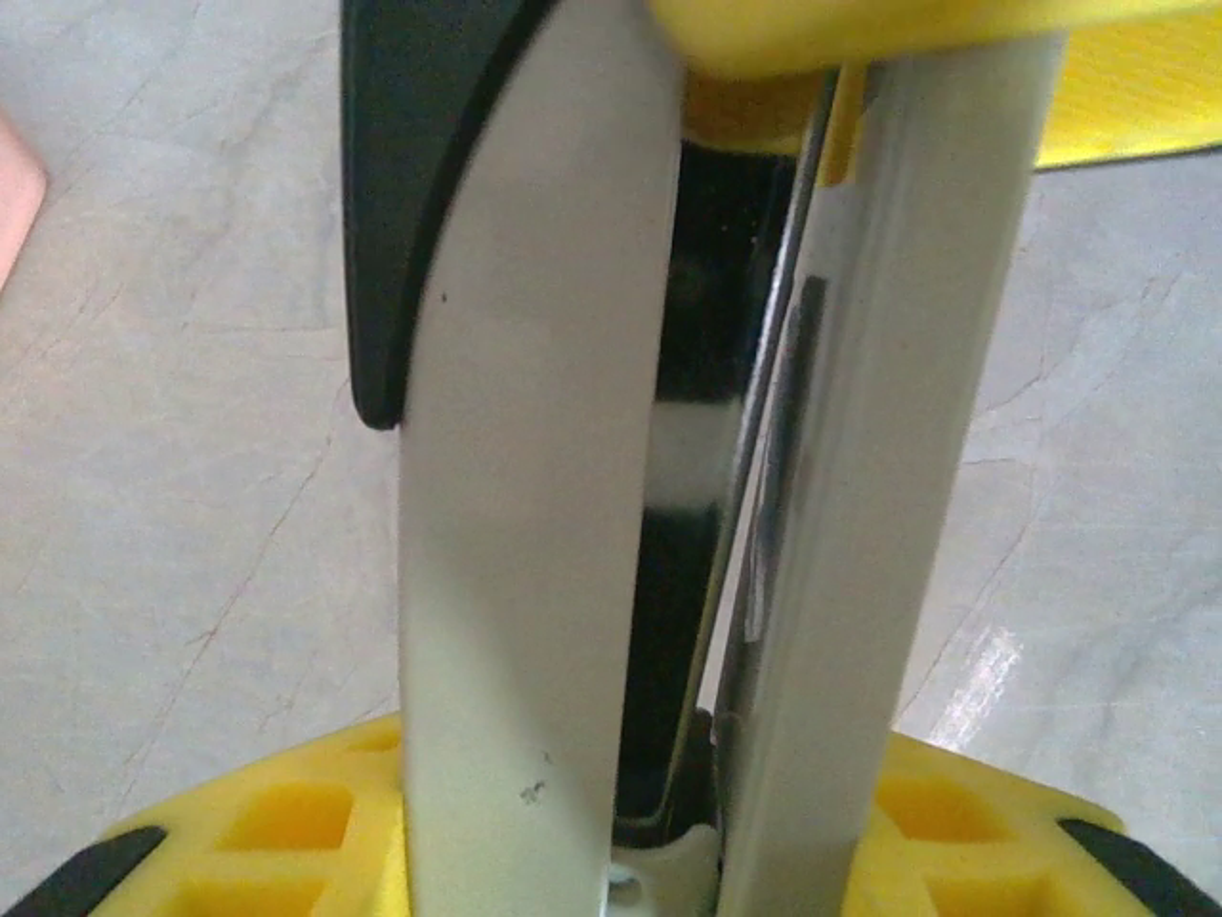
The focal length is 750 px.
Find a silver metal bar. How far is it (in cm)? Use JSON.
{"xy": [957, 119], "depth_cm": 4.6}
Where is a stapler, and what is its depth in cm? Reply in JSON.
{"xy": [673, 463], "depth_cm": 6.3}
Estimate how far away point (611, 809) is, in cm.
6.5
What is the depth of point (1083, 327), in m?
0.24
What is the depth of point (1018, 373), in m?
0.23
